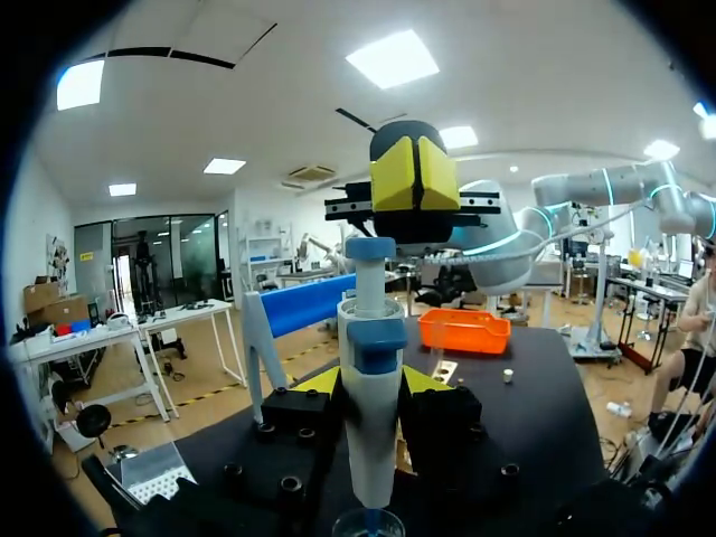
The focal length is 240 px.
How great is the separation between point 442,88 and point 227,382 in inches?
136.05

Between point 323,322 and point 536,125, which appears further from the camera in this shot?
point 323,322

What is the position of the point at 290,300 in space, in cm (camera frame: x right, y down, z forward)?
(-12.5, 3.2, 35.9)

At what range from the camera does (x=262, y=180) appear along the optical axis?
4053mm

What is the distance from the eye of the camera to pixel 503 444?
281 mm

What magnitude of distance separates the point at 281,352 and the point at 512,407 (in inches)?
98.28

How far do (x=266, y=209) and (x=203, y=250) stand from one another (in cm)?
196.1

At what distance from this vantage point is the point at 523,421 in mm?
323

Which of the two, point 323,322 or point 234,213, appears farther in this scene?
point 234,213

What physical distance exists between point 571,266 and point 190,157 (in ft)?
21.768

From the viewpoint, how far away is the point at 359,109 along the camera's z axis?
6.925 ft

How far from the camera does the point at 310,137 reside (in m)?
2.664

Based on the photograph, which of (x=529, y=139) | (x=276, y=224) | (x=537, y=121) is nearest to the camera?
(x=537, y=121)

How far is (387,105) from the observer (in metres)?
2.056

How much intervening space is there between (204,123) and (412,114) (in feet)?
7.851

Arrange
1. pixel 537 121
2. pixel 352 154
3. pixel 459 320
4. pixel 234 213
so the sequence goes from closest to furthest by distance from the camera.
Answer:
pixel 459 320 → pixel 537 121 → pixel 352 154 → pixel 234 213

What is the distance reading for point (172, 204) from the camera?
383.8 cm

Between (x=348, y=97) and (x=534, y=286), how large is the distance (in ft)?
8.070

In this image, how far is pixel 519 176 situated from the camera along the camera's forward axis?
3.919 meters

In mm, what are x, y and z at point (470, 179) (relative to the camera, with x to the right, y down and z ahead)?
(2206, -2219, 4569)

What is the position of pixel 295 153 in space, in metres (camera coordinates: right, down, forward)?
(-1.135, -1.938, 3.145)

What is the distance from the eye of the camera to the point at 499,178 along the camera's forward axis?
429.7 centimetres

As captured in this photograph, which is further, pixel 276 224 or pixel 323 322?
pixel 276 224
